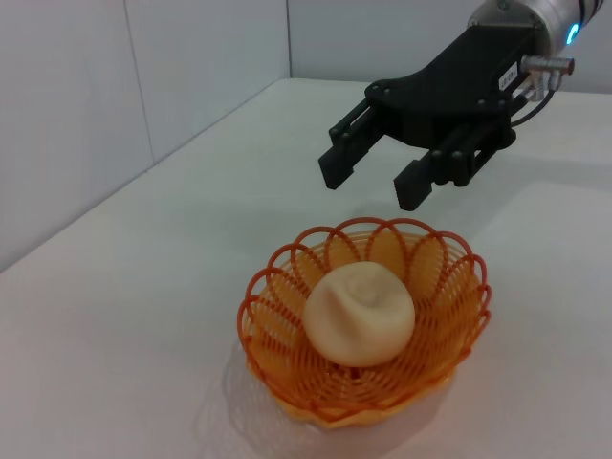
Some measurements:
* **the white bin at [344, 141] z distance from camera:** Not in view.
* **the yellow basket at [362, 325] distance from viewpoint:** 327 millimeters.
